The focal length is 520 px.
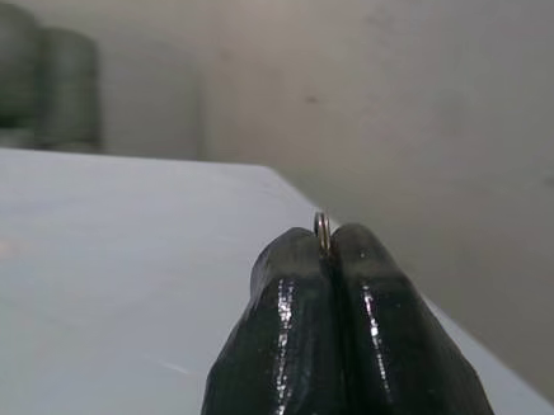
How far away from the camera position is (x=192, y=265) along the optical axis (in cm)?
48.7

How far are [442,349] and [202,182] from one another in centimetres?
79.8

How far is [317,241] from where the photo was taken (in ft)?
0.315

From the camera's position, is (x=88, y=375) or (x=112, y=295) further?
(x=112, y=295)

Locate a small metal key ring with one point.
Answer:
(320, 223)

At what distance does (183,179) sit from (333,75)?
0.328 metres

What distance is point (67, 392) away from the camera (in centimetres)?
30.0

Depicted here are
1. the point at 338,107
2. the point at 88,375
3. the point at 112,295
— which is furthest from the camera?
the point at 338,107

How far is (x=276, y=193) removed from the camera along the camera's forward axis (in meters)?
0.823

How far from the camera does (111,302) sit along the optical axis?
15.99 inches

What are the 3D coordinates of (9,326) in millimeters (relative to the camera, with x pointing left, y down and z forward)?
(186, 83, 358)

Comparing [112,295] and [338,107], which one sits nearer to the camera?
[112,295]

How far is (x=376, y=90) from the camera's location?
848 millimetres

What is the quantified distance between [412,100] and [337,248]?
0.768 metres

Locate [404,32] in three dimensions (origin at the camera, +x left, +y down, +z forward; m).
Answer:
(-0.201, -0.275, 0.821)

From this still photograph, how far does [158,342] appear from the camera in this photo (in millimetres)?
363

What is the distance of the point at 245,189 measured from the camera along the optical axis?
0.831 meters
